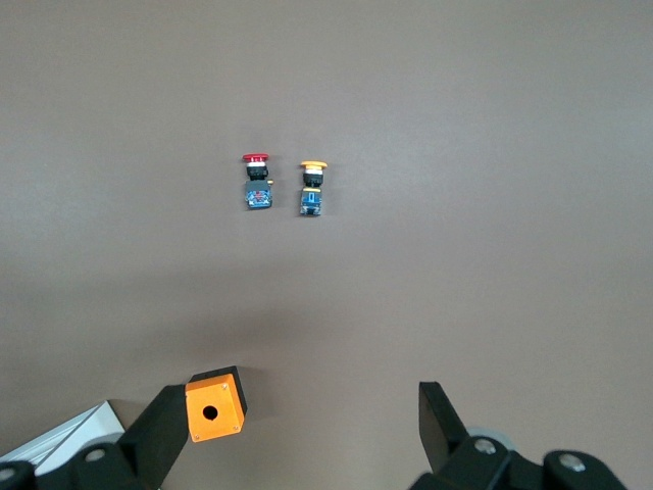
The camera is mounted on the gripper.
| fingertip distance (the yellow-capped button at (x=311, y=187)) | 17 in |
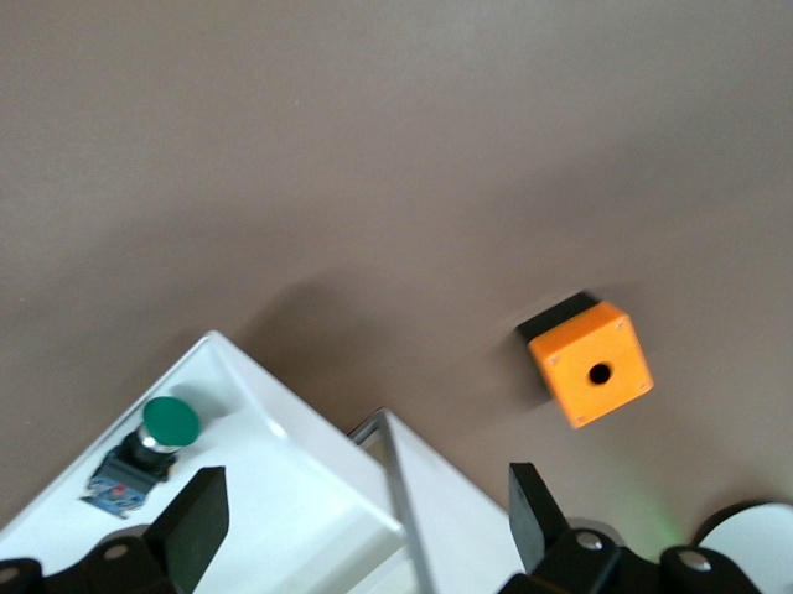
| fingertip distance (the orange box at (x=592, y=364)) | 11 in |
